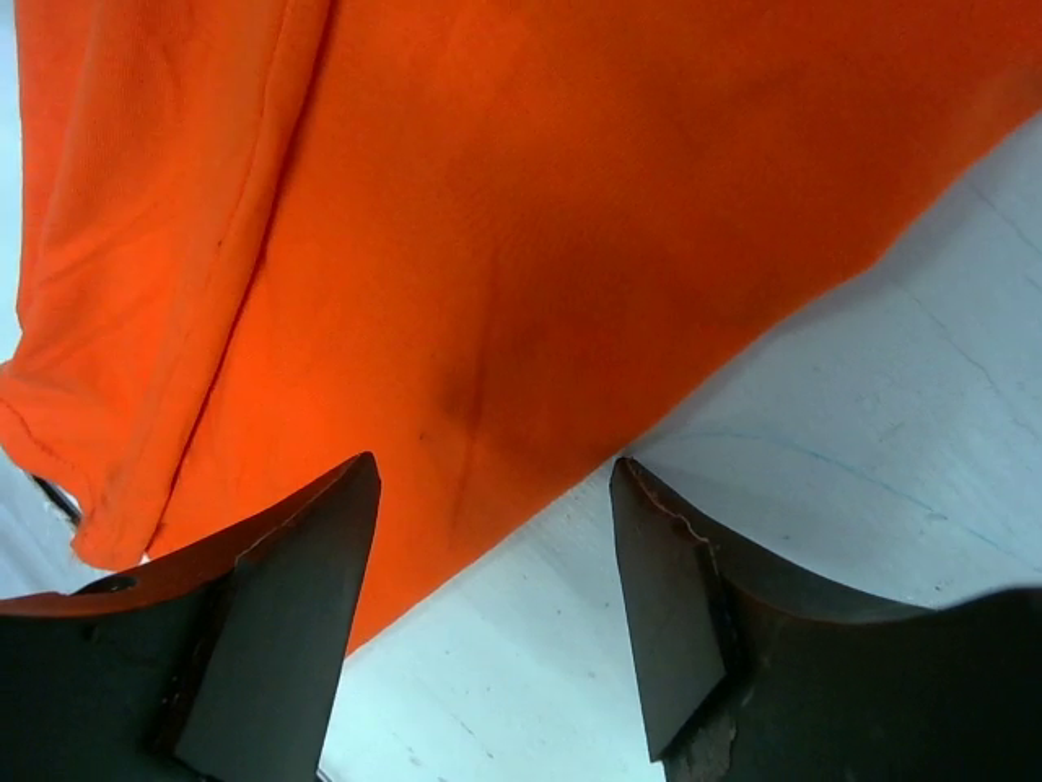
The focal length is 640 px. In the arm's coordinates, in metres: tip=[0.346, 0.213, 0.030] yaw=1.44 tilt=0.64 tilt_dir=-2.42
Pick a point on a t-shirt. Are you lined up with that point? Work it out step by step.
T-shirt: at (489, 230)
Going straight down, the gripper lands at: (522, 445)
Offset right in the picture ≈ -0.007 m
Offset up in the picture ≈ 0.053 m
Picture right, in the arm's axes = (cos(yaw), sin(yaw)) = (cos(1.44), sin(1.44)) = (0.130, 0.991)
Picture up, in the arm's axes = (-sin(yaw), cos(yaw)) = (-0.991, 0.130)
Move = offset right × picture right + offset up × picture up = -0.007 × (0.130, 0.991) + 0.053 × (-0.991, 0.130) = (-0.053, 0.000) m
Goal = tip + move = (0.346, 0.213) + (-0.053, 0.000) = (0.293, 0.213) m
Length of the move = √((-0.053)² + 0.000²) = 0.053 m
Lined up (within 0.02 m)? 0.053 ≥ 0.02, so no
